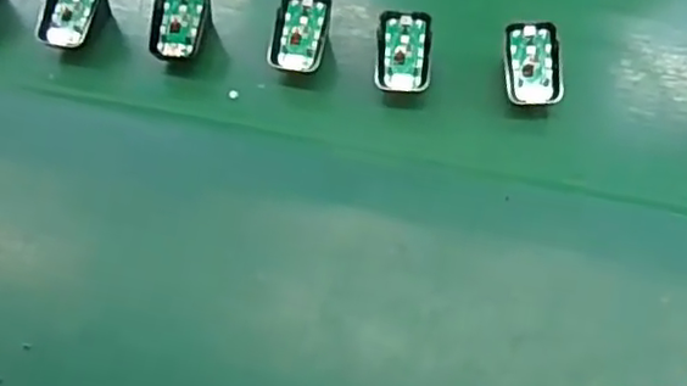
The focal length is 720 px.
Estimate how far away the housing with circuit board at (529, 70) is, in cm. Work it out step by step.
Endpoints: (533, 22), (533, 108)
Physical size ≈ 7.0 cm
Size in pixels = 108 - 22 = 86 px
Distance = focal length · physical size / size in pixels = 720 · 7.0 / 86 = 58.6 cm
